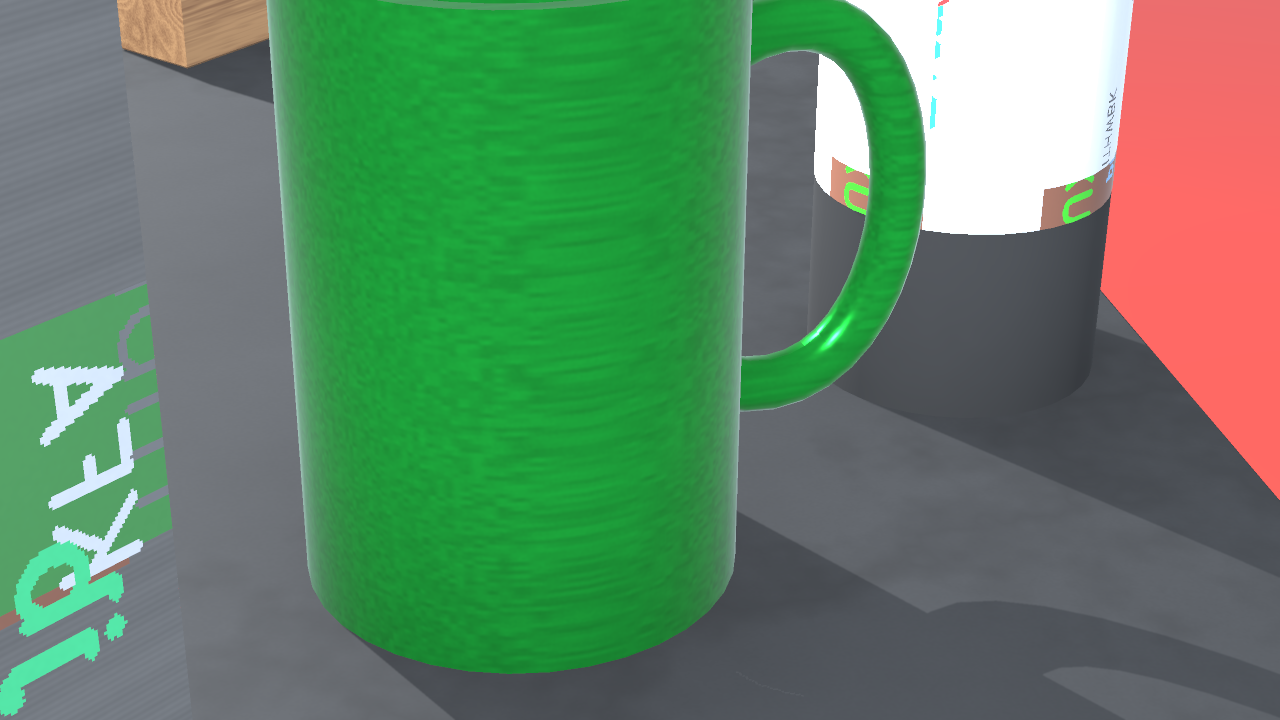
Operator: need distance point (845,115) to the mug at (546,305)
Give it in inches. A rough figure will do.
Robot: 5
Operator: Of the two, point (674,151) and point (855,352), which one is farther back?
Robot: point (855,352)
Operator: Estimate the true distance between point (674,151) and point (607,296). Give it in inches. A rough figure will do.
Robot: 1
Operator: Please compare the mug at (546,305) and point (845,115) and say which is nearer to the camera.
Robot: mug at (546,305)
